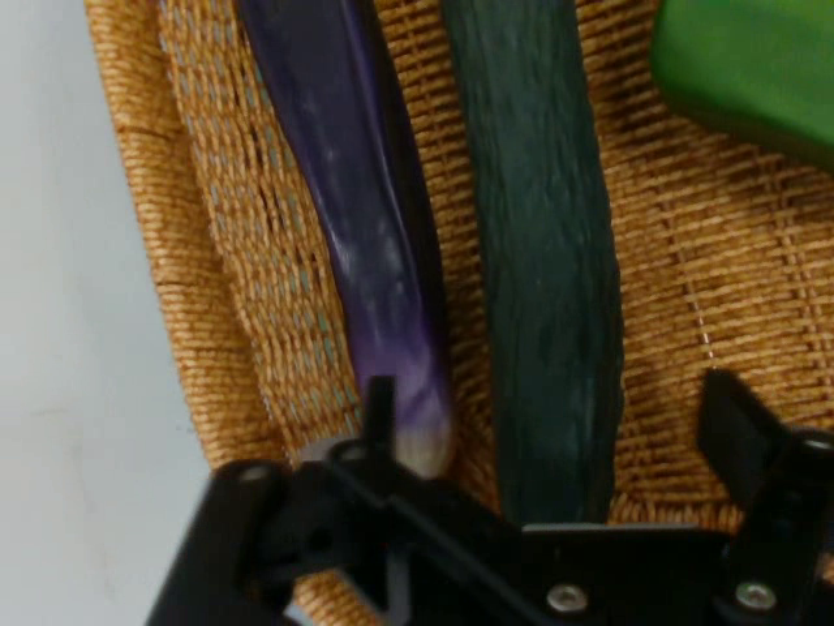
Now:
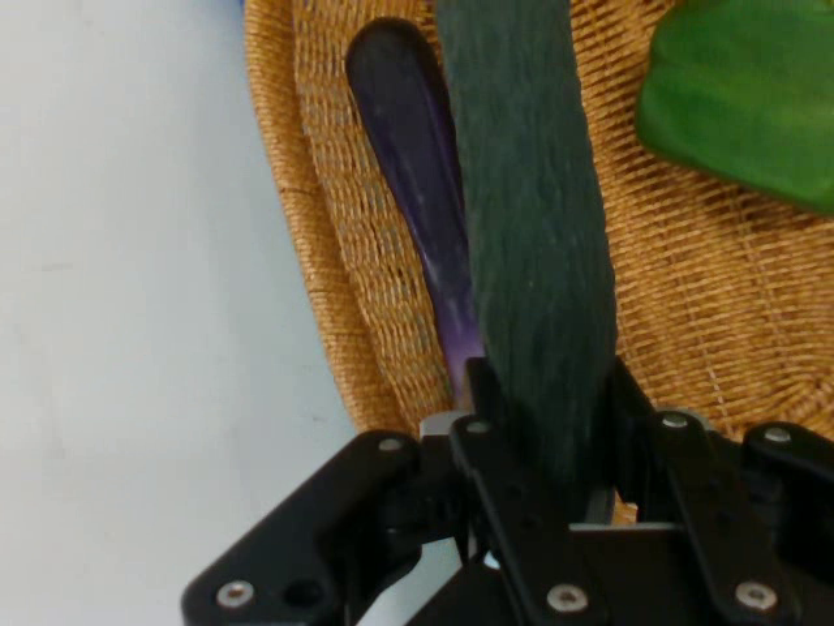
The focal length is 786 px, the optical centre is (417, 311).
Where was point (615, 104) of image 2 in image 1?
[609, 35]
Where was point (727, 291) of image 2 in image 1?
[754, 302]
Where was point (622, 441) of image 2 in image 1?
moved
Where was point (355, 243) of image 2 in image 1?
[233, 214]
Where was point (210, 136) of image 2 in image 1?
[50, 61]
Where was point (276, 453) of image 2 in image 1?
[131, 489]
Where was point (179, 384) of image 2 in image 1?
[2, 393]
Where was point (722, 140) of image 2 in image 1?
[799, 77]
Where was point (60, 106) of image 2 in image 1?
out of view
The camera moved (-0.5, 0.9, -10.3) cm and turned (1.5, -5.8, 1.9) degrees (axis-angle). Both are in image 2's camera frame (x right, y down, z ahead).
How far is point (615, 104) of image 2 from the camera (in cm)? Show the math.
In image 1: (609, 35)
Lens distortion: small
With the camera's turn undone = (609, 35) rotated by (-1.5, 5.8, -1.9) degrees = (684, 42)
Parallax in x = 684 - 615 = 69 px
Pixels from centre = 684 - 417 = 267 px
Depth = (focal length × move right - pixels from centre × move ahead) / parallax = (786 × (-0.5) - 267 × (-10.3)) / 69 = (-393 - (-2750.1)) / 69 = 2357.1 / 69 = 34.2 cm
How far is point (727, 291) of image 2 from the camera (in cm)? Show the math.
In image 1: (754, 302)
Lens distortion: small
With the camera's turn undone = (754, 302) rotated by (-1.5, 5.8, -1.9) degrees = (853, 310)
Parallax in x = 853 - 727 = 126 px
Pixels from centre = 853 - 417 = 436 px
Depth = (focal length × move right - pixels from centre × move ahead) / parallax = (786 × (-0.5) - 436 × (-10.3)) / 126 = (-393 - (-4490.8)) / 126 = 4097.8 / 126 = 32.5 cm
